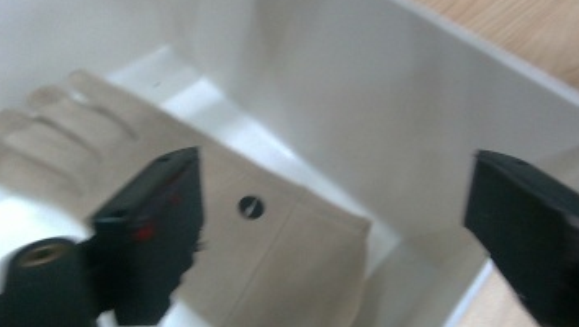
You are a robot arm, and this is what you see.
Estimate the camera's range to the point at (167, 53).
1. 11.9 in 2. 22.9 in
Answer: 1.
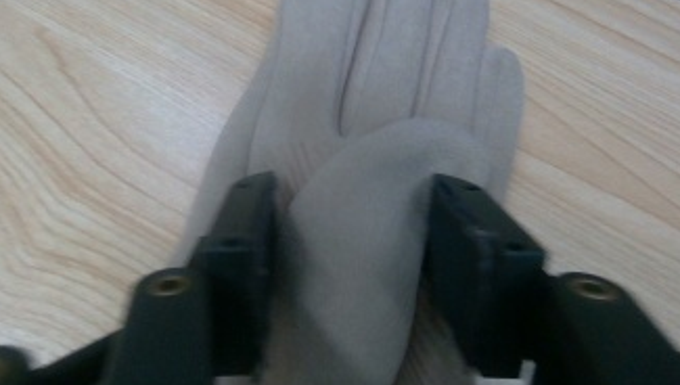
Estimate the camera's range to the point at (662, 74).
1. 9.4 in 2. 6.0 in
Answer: 2.
